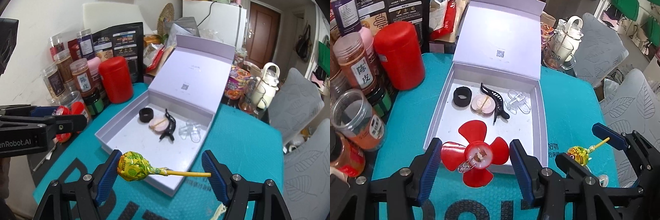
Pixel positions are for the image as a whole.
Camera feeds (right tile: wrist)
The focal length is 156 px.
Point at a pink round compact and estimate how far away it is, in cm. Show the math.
Position in the image: (482, 104)
Endpoints: (471, 100), (495, 108)
Size in the image = √((495 - 471)² + (108 - 100)²) = 25 px
Real size ≈ 5.5 cm
Depth = focal length · real size / size in the image = 156 · 5.5 / 25 = 34.3 cm
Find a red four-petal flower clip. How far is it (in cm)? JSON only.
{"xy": [476, 153], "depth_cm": 9.5}
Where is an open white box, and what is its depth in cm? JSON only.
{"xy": [434, 118], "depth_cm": 28.2}
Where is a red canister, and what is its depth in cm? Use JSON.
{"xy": [399, 53], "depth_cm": 28.5}
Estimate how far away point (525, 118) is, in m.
0.36
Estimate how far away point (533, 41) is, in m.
0.38
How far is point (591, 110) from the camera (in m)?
0.40
